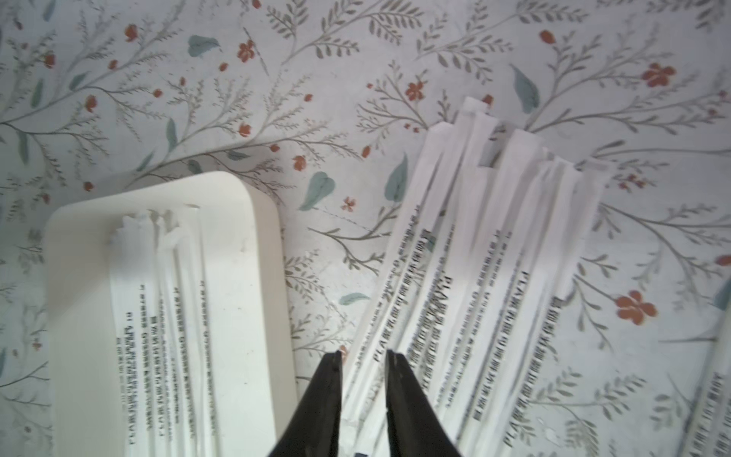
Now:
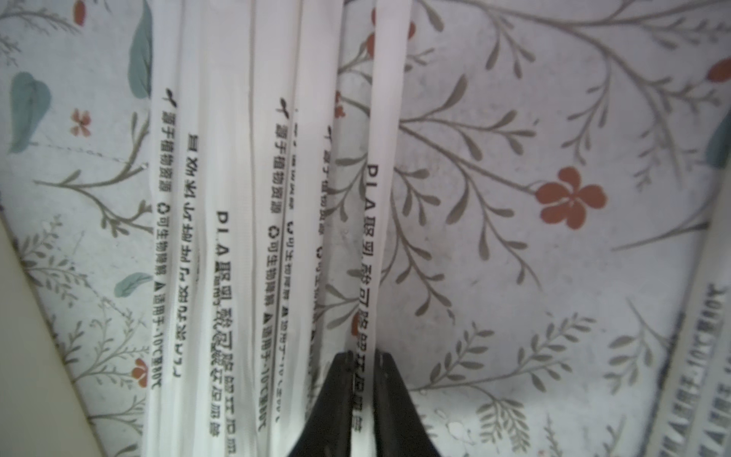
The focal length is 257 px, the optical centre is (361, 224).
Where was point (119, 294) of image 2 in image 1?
[341, 303]
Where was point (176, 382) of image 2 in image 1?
[373, 364]
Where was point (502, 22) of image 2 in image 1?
[604, 210]
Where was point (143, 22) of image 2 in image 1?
[401, 165]
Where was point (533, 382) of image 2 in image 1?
[604, 413]
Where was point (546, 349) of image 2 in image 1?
[613, 392]
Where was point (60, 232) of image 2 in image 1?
[315, 259]
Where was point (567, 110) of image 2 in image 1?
[636, 261]
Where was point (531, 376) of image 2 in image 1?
[603, 408]
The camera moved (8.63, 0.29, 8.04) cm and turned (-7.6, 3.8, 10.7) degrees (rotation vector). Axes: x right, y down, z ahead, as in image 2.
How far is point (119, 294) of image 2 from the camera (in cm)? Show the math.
Same point in image 1: (341, 303)
Lens distortion: small
With the camera's turn undone = (341, 303) rotated by (7.6, -3.8, -10.7) degrees = (336, 271)
Disparity in x = 336 - 119 = 217 px
Pixels from centre = 336 - 361 = -25 px
Depth = (focal length · move right - pixels from centre · move ahead) / disparity = (257 · 8.63 - (-25) · 8.04) / 217 = (2217.91 - (-201)) / 217 = 2418.91 / 217 = 11.1 cm
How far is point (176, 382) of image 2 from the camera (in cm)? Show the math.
Same point in image 1: (373, 364)
Lens distortion: small, but non-square pixels can throw off triangulation
Estimated depth ≈ 10.6 cm
